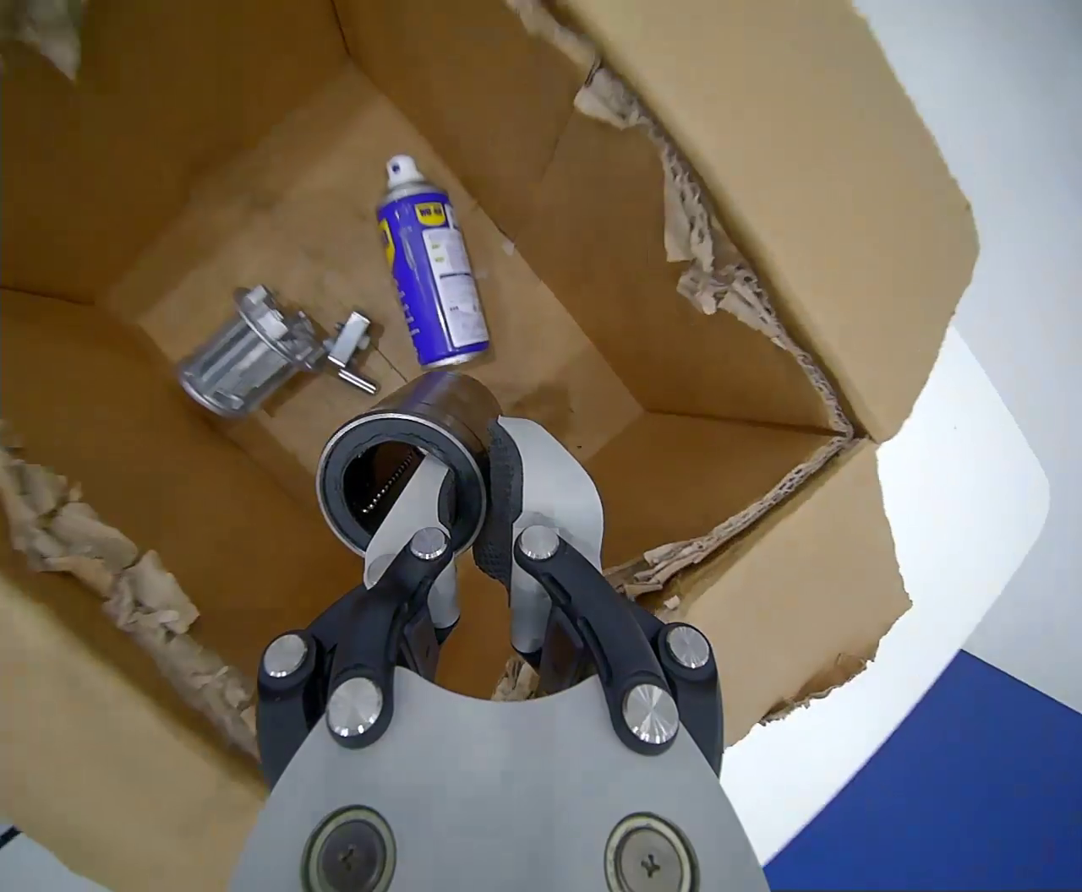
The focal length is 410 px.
A gripper closing on the blue spray can needs an opening of about 4 cm.
The estimated length of the blue spray can is 12 cm.
